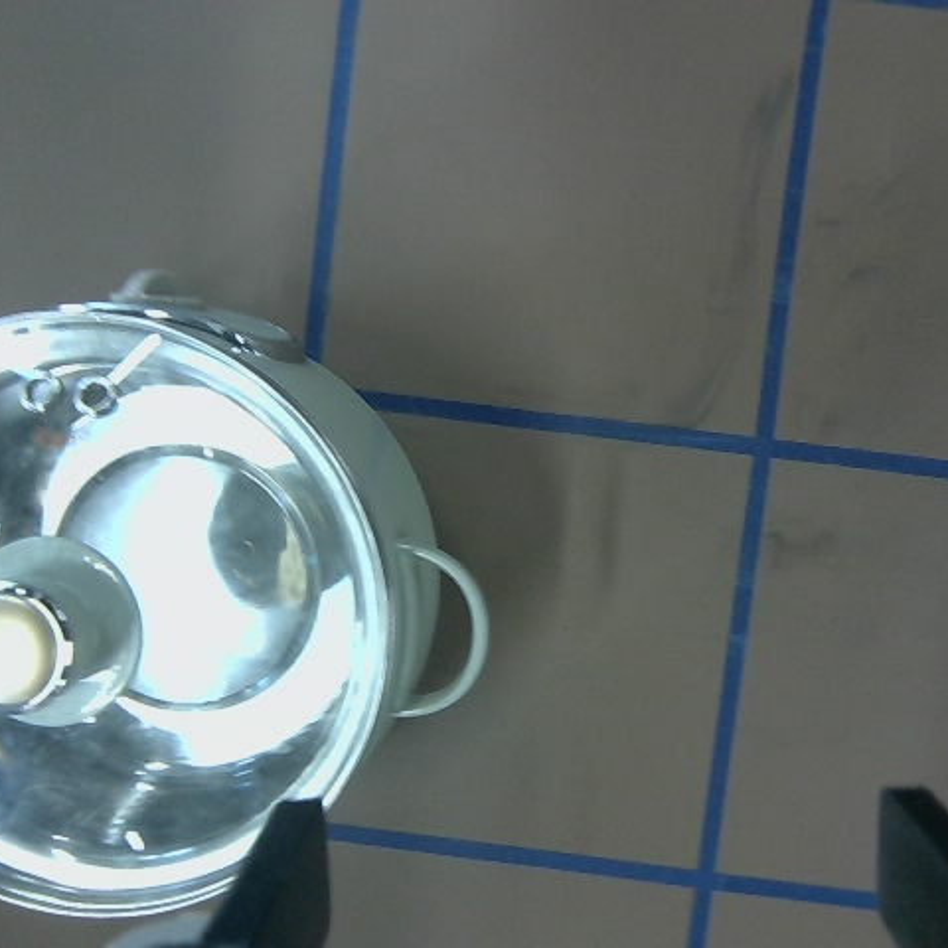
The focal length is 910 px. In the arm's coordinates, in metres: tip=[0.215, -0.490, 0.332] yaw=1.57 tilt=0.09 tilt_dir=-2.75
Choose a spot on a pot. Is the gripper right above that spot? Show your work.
Pot: at (170, 563)
Spot straight below the gripper: (574, 576)
Error right in the picture ≈ -0.196 m
Error up in the picture ≈ 0.015 m
Picture right, in the arm's axes = (cos(yaw), sin(yaw)) = (cos(1.57), sin(1.57)) = (0.001, 1.000)
Picture up, in the arm's axes = (-sin(yaw), cos(yaw)) = (-1.000, 0.001)
Move = error right × picture right + error up × picture up = -0.196 × (0.001, 1.000) + 0.015 × (-1.000, 0.001) = (-0.015, -0.196) m
New position = tip + move = (0.215, -0.490) + (-0.015, -0.196) = (0.200, -0.686) m
Distance to move = √((-0.015)² + (-0.196)²) = 0.197 m
Lined up (within 0.02 m)? 0.197 ≥ 0.02, so no
